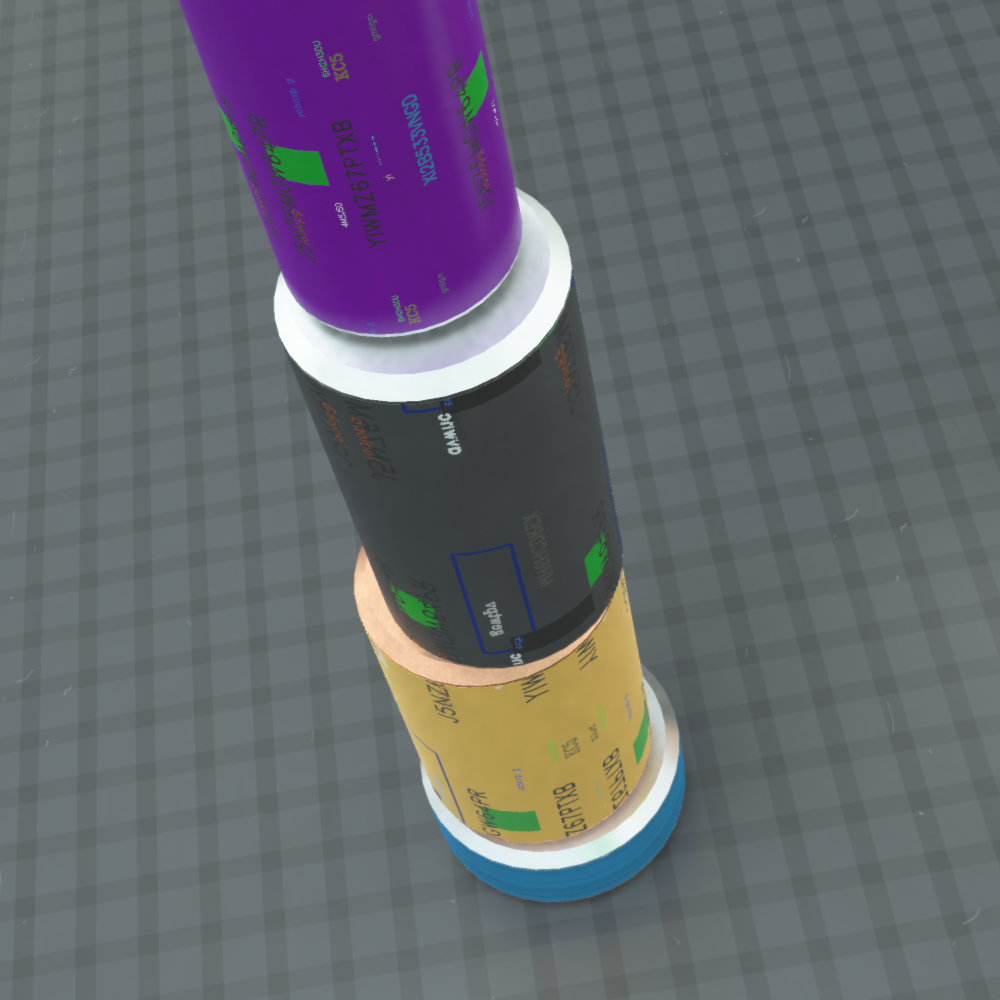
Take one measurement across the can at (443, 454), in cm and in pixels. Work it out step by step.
Actual span ≈ 6.3 cm
Edges: (341, 491), (595, 400)
Apparent span = sqrt((595 - 341)^2 + (491 - 400)^2) = 270 px
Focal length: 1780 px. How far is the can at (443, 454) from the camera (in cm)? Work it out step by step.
Depth = focal length * actual span / apparent span = 1780 * 6.3 / 270 = 41.5 cm
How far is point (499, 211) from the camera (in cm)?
36.3
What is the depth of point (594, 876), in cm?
56.6
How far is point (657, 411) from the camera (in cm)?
69.0
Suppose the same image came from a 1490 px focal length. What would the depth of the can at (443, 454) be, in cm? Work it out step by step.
Depth = focal length * actual span / apparent span = 1490 * 6.3 / 270 = 34.8 cm
